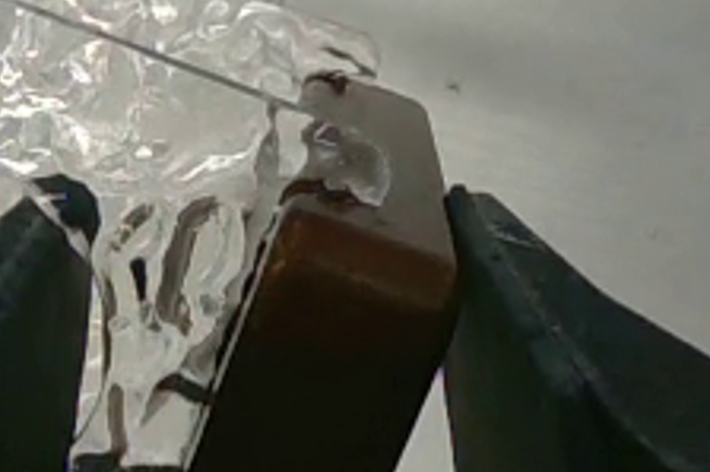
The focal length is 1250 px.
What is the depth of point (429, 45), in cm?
30.8
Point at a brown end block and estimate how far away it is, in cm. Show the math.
Pixel: (343, 331)
Edge pixels: (217, 393), (396, 456)
Apparent size = sqrt((396 - 217)**2 + (456 - 393)**2) = 190 px
Real size ~ 1.9 cm
Depth = focal length * real size / apparent size = 1250 * 1.9 / 190 = 12.5 cm
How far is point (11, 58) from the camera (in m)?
0.196
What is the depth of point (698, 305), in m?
0.304
